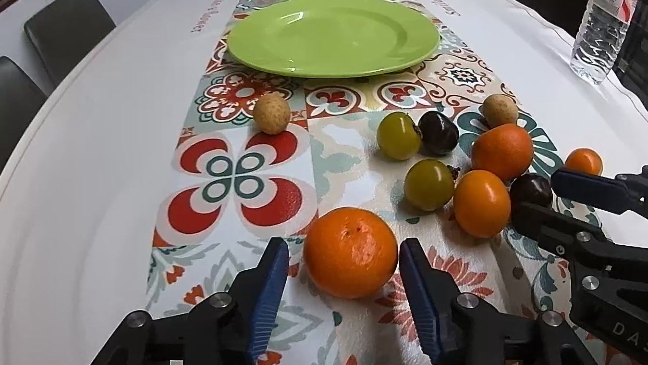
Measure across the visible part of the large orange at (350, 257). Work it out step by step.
True size ≈ 3.8 cm
Endpoints: (347, 298), (354, 207)
Size in the image = √((354 - 347)² + (298 - 207)²) = 91 px
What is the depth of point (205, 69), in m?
0.263
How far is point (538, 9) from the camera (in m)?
1.616
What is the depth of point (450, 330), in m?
0.069
